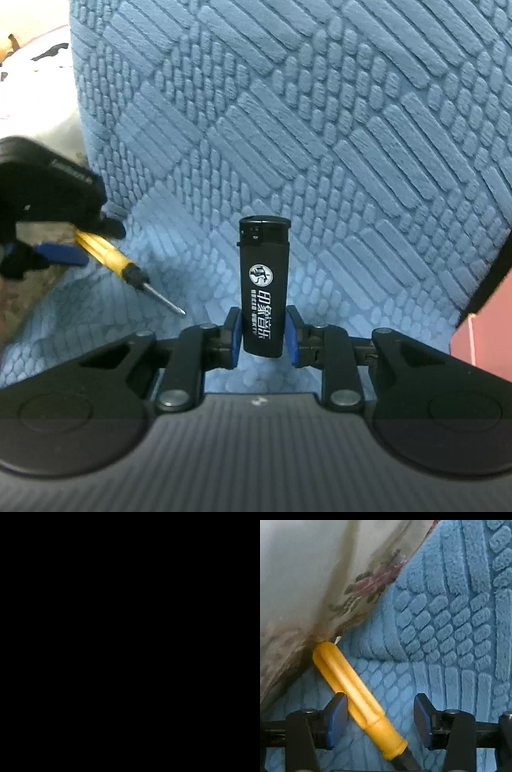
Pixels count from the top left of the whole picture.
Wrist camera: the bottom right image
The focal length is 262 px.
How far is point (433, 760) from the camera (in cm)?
16.3
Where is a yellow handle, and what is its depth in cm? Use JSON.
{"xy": [356, 695], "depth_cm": 15.1}
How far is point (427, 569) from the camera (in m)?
0.125
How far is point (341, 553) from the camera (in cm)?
11.6
